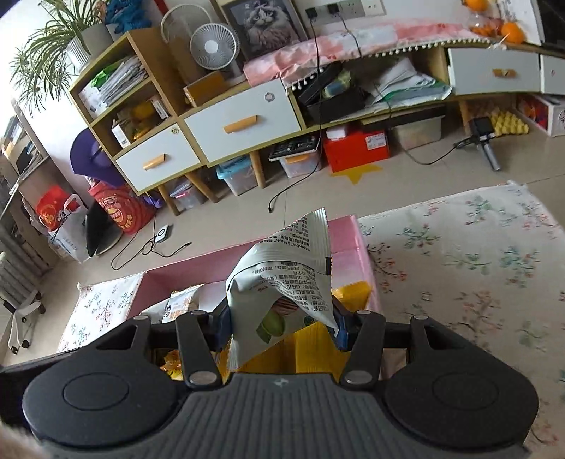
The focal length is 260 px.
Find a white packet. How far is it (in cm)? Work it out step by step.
Pixel: (279, 286)
Edges: (227, 294), (330, 284)
Size in pixels = sqrt((330 - 227)^2 + (294 - 284)^2) = 103 px
Actual size: about 4.6 cm
Depth = focal length * actual size / size in pixels = 260 * 4.6 / 103 = 11.6 cm
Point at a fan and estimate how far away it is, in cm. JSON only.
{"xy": [214, 43], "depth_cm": 69.3}
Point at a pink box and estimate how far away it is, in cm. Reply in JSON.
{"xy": [350, 257], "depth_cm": 24.3}
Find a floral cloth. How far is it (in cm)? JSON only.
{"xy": [477, 260], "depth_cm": 18.7}
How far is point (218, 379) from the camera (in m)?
0.055
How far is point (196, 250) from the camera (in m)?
0.923
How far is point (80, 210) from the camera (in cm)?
122.7
